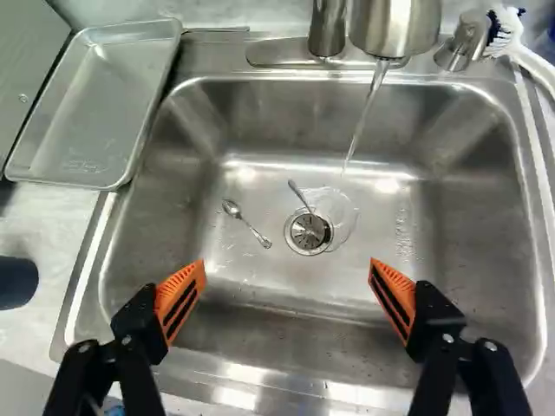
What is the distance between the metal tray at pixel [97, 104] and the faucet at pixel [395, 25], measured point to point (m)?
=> 0.459
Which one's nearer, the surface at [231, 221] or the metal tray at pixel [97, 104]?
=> metal tray at pixel [97, 104]
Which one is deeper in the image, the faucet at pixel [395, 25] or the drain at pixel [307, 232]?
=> drain
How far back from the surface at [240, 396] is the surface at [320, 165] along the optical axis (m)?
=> 0.262
